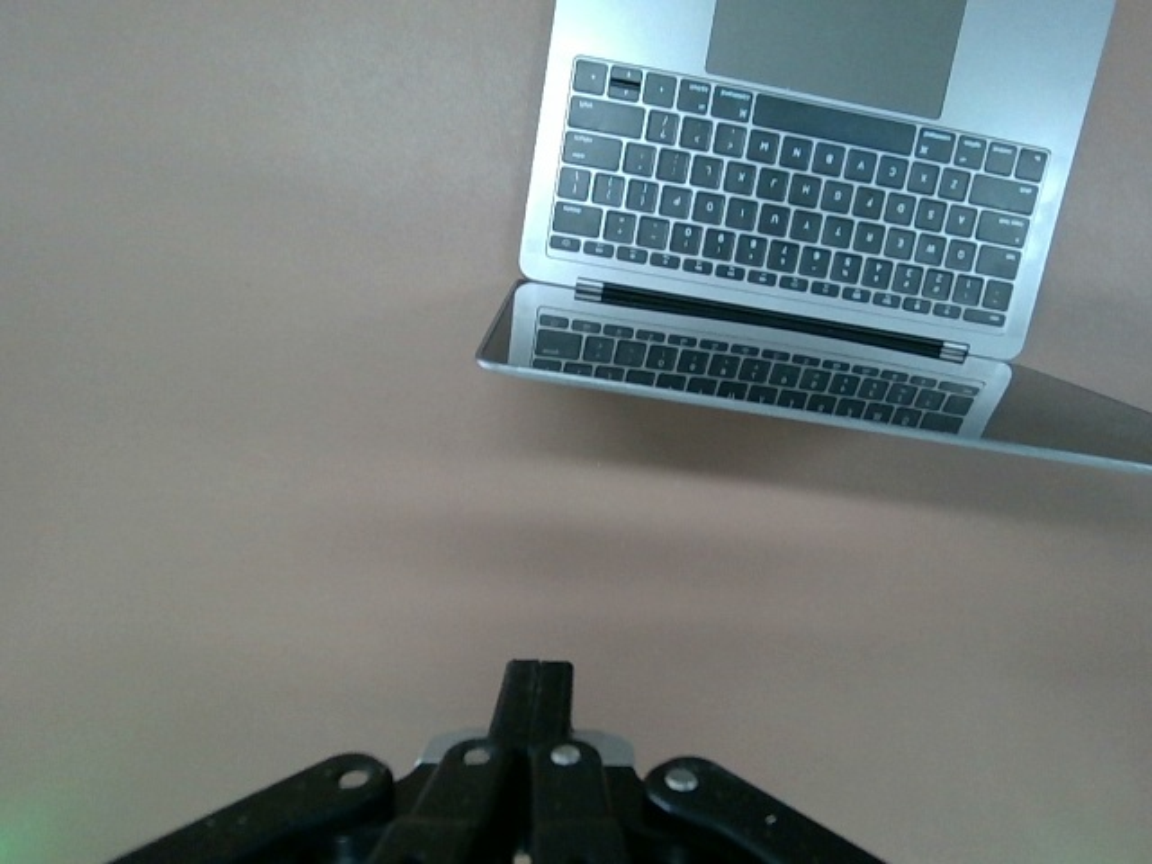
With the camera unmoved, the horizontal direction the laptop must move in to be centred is left.
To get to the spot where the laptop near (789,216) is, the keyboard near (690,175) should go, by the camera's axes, 0.057 m right, 0.020 m down and 0.008 m forward.
